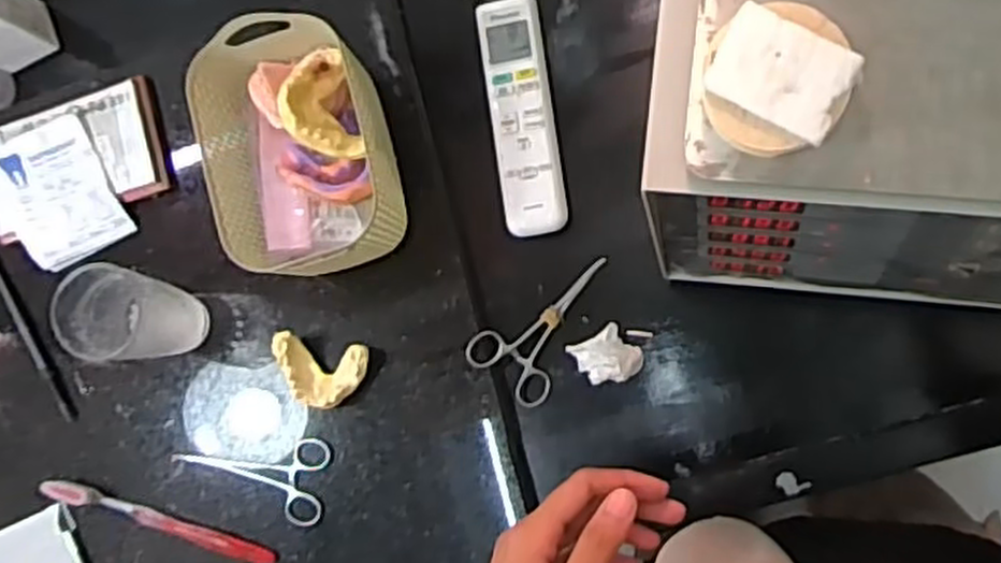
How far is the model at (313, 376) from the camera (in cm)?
63.2
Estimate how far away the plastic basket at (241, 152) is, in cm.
61.1
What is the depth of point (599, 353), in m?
0.595
